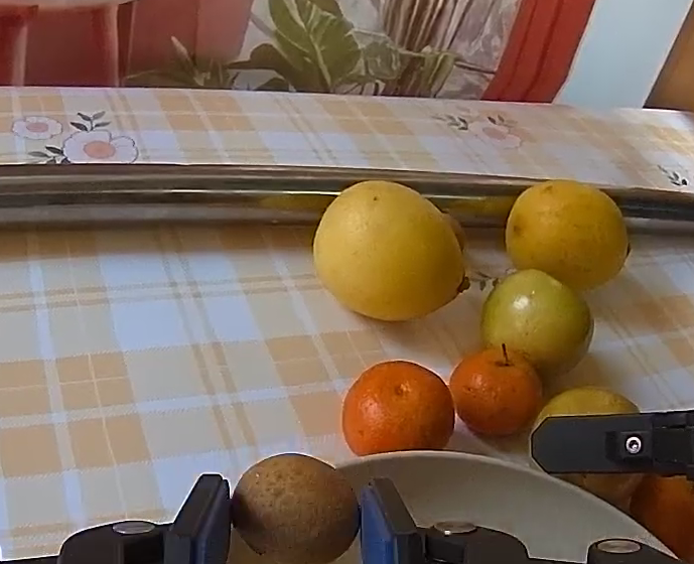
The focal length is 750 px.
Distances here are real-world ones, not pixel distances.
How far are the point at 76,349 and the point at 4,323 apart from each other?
0.101 feet

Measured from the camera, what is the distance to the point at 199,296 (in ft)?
0.996

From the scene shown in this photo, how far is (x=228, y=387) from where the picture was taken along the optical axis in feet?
0.894

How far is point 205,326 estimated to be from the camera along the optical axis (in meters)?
0.292

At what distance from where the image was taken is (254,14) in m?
0.723

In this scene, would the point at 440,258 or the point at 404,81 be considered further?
the point at 404,81

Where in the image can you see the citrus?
(586,405)

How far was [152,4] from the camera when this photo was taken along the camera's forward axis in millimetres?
683

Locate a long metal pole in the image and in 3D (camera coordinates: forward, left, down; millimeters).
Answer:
[103,199], at (304, 102, -35)

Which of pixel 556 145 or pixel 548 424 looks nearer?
pixel 548 424

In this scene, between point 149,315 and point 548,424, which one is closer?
point 548,424

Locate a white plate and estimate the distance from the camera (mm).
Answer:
[506,490], 240 mm

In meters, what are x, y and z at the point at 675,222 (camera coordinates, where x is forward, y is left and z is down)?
(0.450, -0.210, -0.039)

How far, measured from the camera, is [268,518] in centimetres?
13.5

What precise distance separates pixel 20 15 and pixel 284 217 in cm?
46.0

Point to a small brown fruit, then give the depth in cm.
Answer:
(294, 510), 13.5 cm

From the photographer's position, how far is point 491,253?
1.279ft

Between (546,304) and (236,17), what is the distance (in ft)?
1.764

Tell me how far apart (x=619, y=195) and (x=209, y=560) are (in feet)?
1.253

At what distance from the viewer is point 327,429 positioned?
271mm

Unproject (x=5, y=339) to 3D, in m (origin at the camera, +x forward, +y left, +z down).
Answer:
(0.257, 0.125, 0.021)
